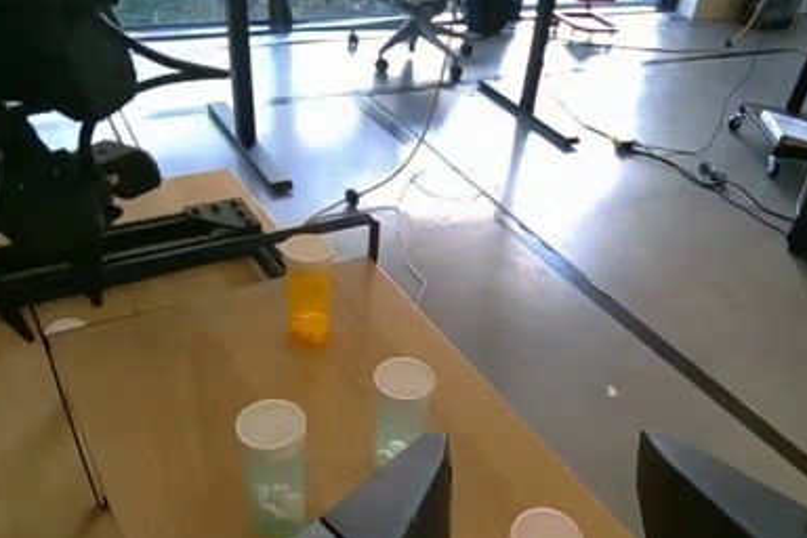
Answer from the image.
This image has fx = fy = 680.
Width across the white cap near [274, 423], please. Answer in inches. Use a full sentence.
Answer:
The width across the white cap near [274, 423] works out to 1.0 in.
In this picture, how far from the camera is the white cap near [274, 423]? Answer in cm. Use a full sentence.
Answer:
The white cap near [274, 423] sits 26.2 cm from the camera.
